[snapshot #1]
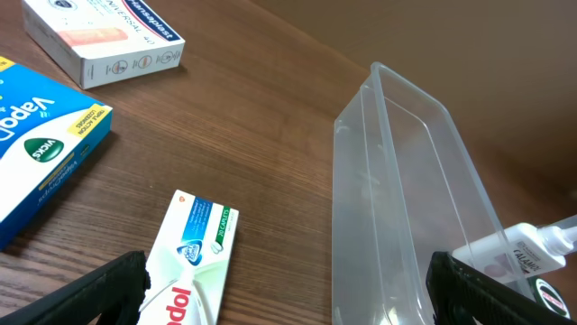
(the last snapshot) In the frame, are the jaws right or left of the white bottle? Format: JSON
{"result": "left"}
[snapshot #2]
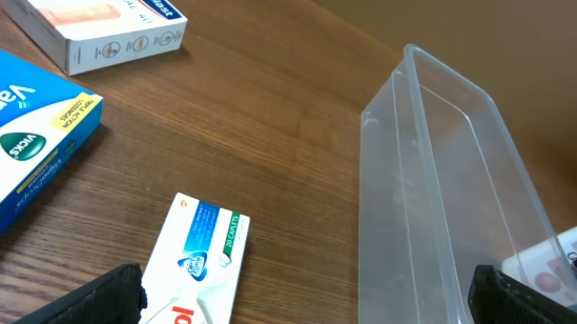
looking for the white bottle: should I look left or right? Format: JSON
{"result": "right"}
